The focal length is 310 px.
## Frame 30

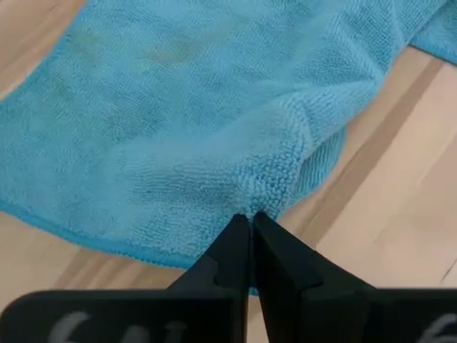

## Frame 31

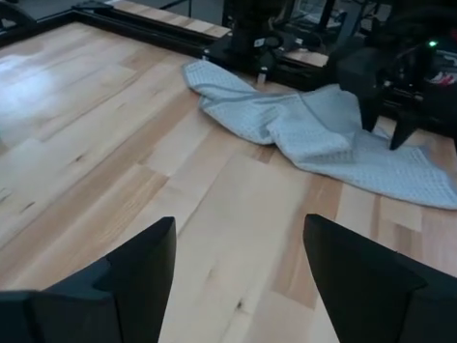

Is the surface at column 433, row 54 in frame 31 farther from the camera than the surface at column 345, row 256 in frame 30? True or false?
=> True
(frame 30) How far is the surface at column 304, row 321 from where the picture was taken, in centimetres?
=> ~5.7 cm
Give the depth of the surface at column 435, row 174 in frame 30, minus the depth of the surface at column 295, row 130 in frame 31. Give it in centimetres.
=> -19.9 cm
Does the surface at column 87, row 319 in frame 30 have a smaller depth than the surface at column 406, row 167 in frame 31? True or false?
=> True
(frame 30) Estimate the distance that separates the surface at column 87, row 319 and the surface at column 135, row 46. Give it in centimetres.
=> ~17.7 cm
